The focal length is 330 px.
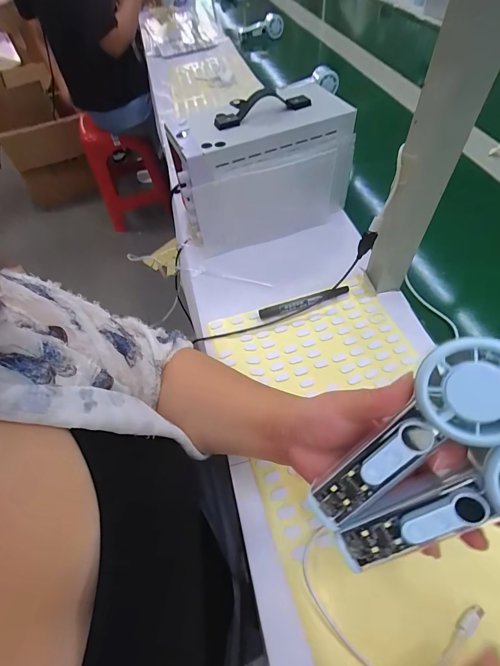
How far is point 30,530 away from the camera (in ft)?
0.578

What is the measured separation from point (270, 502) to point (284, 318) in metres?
0.229

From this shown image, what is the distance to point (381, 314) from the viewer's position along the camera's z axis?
449mm

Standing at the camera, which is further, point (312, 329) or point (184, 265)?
point (184, 265)

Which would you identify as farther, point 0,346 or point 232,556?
point 232,556

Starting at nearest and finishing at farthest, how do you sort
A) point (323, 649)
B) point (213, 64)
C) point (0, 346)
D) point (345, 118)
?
point (0, 346)
point (323, 649)
point (345, 118)
point (213, 64)

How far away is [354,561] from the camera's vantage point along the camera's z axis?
216mm

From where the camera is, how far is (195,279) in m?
0.518

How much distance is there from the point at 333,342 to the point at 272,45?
1.346 metres

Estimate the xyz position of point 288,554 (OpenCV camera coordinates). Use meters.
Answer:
(0.035, 0.205, 0.303)

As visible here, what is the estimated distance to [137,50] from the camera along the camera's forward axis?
1266mm

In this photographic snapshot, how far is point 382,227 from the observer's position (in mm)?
405

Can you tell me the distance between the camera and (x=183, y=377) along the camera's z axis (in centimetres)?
34.6

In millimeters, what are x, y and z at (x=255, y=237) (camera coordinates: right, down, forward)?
(10, -158, 541)

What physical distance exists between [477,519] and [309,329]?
0.282 m

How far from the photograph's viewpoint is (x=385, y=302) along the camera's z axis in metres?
0.478

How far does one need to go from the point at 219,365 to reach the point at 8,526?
8.87 inches

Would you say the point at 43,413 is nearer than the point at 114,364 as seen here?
Yes

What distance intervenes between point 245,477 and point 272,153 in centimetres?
42.9

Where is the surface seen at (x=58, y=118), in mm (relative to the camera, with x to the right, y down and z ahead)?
(-1078, -1208, 1846)

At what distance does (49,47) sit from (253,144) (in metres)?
1.906

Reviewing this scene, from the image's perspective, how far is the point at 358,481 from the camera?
21.4cm

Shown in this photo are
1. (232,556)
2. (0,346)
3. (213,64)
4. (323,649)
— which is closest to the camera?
(0,346)
